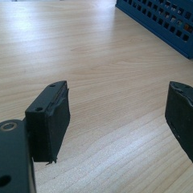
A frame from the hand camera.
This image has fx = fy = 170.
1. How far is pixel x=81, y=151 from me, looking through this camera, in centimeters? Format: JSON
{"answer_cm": 17.2}
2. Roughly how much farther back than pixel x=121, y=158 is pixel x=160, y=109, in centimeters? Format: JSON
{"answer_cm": 5.2}
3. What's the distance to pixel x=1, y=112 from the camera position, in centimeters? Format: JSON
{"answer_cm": 19.1}
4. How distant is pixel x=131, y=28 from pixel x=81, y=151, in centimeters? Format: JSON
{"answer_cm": 30.7}
